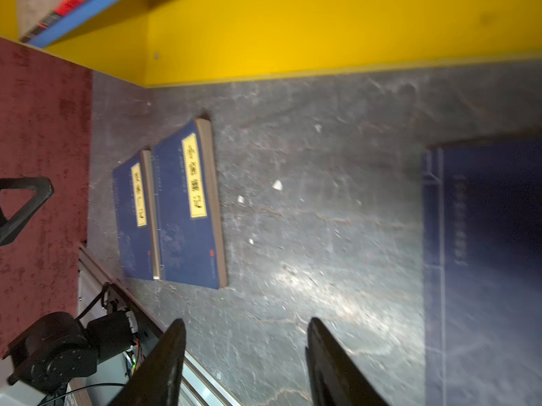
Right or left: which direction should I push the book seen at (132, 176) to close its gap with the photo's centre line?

Right.

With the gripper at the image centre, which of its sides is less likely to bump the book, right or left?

Right.

